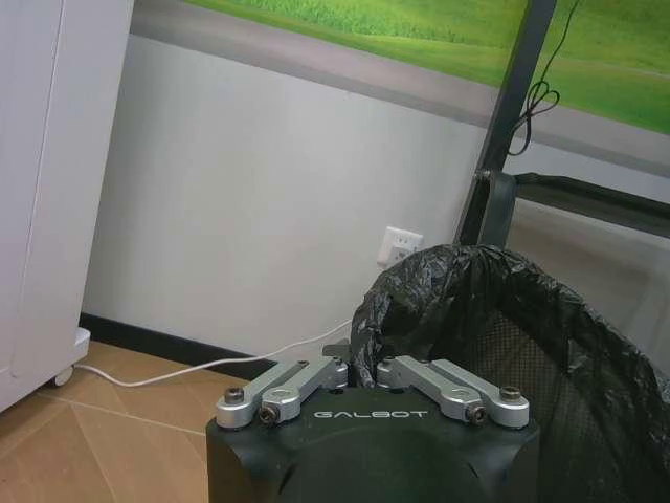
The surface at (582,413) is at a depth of 11.0 in.
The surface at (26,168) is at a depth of 20.2 in.
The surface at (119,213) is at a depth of 36.0 in.
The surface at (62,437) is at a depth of 25.6 in.
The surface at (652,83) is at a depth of 33.9 in.
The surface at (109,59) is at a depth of 24.6 in.
